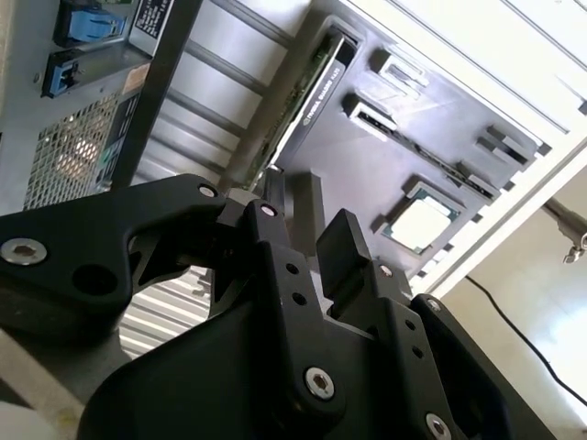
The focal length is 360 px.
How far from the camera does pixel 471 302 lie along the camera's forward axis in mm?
1596

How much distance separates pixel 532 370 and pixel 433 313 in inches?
89.03

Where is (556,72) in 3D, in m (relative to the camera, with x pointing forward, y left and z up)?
(0.274, -0.201, 0.112)

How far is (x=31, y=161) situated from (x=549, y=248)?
175.6 cm

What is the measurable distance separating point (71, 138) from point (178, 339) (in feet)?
0.542

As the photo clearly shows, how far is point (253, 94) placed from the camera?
11.13 inches

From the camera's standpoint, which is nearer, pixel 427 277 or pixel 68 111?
pixel 68 111

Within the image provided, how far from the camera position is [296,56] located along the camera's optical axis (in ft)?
0.867

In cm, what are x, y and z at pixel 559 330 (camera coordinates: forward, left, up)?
(172.1, -128.2, -53.4)

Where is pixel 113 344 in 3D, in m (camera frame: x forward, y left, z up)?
(0.066, 0.033, -0.023)

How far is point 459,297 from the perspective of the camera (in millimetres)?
1577

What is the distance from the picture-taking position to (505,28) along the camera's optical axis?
25.8 centimetres

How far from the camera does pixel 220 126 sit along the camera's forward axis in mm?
297

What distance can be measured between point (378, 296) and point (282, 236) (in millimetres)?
33

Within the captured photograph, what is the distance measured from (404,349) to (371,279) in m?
0.034

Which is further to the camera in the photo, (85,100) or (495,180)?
(495,180)

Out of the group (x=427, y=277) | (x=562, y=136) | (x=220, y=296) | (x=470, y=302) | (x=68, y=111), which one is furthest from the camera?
(x=470, y=302)

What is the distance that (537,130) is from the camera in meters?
0.297

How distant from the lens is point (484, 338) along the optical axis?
5.643 feet

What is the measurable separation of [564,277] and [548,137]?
1607 millimetres

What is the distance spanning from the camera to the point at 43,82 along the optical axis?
0.440ft

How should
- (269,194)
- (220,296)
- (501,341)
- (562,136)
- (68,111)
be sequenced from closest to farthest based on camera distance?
1. (220,296)
2. (269,194)
3. (68,111)
4. (562,136)
5. (501,341)

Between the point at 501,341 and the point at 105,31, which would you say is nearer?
the point at 105,31
